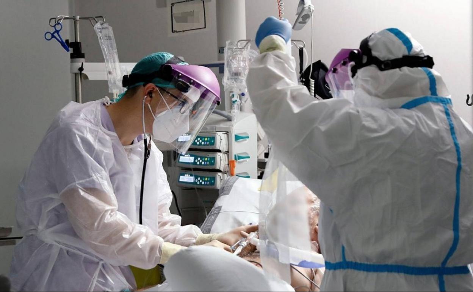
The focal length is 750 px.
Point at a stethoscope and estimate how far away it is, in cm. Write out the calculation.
Position in the image: (144, 163)
Edge pixels: (140, 223), (150, 93)
Apparent size = √((150 − 140)² + (223 − 93)²) = 130 px
Actual size ≈ 36.8 cm
Depth = focal length × actual size / apparent size = 750 × 36.8 / 130 = 212.3 cm
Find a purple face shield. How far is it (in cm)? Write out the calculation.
Position in the image: (192, 99)
Edge pixels: (185, 152), (194, 66)
Apparent size = √((194 − 185)² + (152 − 66)²) = 86 px
Actual size ≈ 24.0 cm
Depth = focal length × actual size / apparent size = 750 × 24.0 / 86 = 209.3 cm
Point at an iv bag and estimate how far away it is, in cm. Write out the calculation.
Position in the image: (110, 57)
Edge pixels: (101, 22), (118, 93)
Apparent size = √((118 − 101)² + (93 − 22)²) = 73 px
Actual size ≈ 24.9 cm
Depth = focal length × actual size / apparent size = 750 × 24.9 / 73 = 255.8 cm
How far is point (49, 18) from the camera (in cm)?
327.5
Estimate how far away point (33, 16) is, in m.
3.111
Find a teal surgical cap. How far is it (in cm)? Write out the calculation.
Position in the image: (151, 68)
Edge pixels: (116, 99), (173, 55)
Apparent size = √((173 − 116)² + (99 − 55)²) = 72 px
Actual size ≈ 19.6 cm
Depth = focal length × actual size / apparent size = 750 × 19.6 / 72 = 204.2 cm
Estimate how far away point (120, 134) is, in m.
2.083
